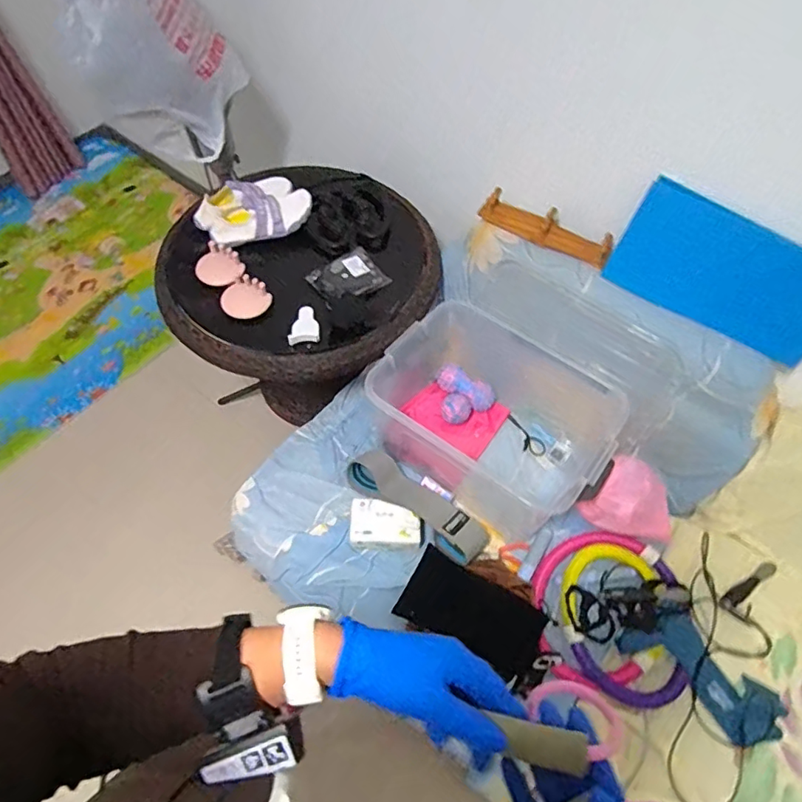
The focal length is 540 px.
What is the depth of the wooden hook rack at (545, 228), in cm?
118.3
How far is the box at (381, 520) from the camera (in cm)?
112.0
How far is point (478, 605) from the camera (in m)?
1.007
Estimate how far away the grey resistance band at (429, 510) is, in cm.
111.3
